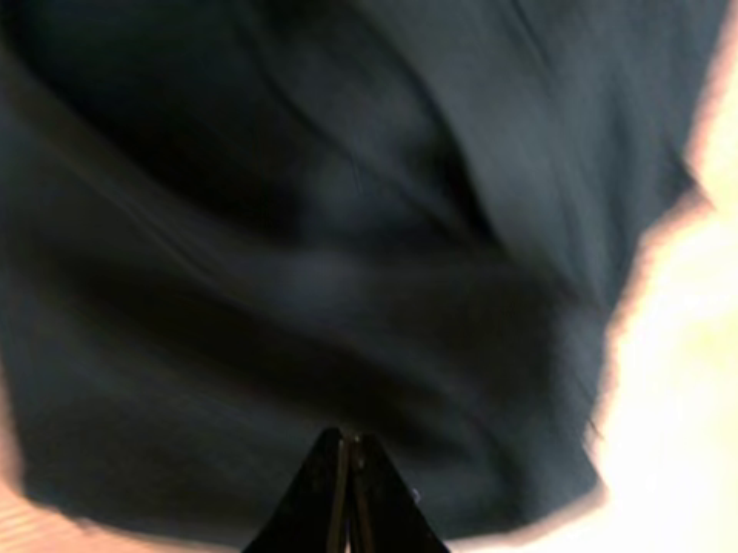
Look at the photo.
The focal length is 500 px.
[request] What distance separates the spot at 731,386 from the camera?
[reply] approximately 26.3 cm
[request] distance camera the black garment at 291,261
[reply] approximately 19.3 cm
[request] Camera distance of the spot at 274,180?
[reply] approximately 17.9 cm
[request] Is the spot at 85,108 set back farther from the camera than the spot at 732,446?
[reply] no
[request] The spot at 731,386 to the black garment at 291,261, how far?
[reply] approximately 23.7 cm
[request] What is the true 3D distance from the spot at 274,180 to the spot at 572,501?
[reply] approximately 23.7 cm
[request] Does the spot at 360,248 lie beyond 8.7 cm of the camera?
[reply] yes
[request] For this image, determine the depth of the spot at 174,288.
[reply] approximately 18.9 cm
